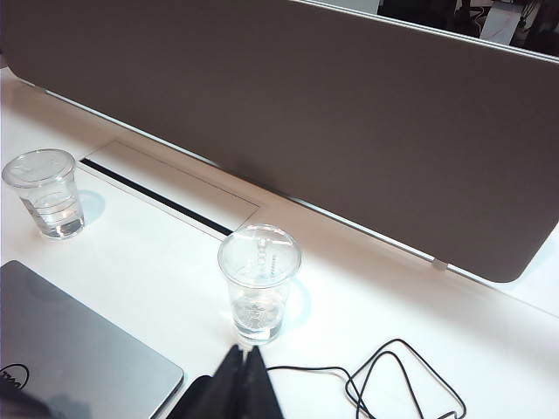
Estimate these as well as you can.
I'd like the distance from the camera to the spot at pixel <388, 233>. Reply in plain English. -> The spot at pixel <388, 233> sits about 66.0 centimetres away.
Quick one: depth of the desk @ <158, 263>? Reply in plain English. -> Roughly 62.6 centimetres from the viewpoint.
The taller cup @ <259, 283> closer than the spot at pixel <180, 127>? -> yes
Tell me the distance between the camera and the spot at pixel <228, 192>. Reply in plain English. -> 76.6 centimetres from the camera.
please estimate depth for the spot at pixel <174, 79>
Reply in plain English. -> Close to 71.2 centimetres.
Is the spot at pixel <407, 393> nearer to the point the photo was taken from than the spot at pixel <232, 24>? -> yes
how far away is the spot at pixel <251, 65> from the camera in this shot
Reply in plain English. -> Maybe 60.1 centimetres.
